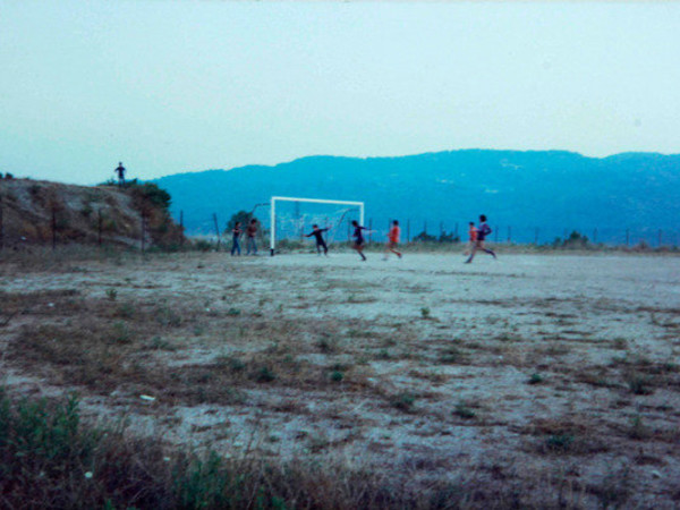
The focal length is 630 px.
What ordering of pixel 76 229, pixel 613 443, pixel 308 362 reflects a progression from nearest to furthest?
pixel 613 443
pixel 308 362
pixel 76 229

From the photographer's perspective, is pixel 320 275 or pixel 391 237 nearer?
pixel 320 275

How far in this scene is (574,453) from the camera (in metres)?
4.23

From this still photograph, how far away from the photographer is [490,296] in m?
13.3

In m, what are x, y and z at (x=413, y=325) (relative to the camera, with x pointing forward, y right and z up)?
(9.34, 1.08, -1.04)

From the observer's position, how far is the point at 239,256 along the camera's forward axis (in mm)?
30625

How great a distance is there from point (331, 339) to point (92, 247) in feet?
84.7

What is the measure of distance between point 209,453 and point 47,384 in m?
2.81

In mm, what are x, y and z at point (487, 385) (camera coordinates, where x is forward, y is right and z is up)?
(6031, 1406, -1244)

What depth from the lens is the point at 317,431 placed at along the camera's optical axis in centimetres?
466

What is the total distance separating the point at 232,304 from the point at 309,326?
2965 millimetres

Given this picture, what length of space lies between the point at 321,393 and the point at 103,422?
7.13 ft

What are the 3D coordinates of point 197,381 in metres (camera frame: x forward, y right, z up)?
(6.02, -1.35, -1.20)

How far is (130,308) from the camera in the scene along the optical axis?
10.0 meters

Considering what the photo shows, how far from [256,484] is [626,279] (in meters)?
17.6

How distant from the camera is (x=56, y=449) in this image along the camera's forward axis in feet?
10.7

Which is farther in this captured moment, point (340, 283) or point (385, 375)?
point (340, 283)

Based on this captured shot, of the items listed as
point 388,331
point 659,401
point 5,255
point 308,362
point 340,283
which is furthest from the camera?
point 5,255

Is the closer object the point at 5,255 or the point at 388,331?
the point at 388,331

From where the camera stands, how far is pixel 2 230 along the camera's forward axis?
31.3m

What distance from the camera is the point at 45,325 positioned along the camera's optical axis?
860cm

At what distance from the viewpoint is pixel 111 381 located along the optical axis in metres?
5.94

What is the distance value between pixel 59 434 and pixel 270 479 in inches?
45.6
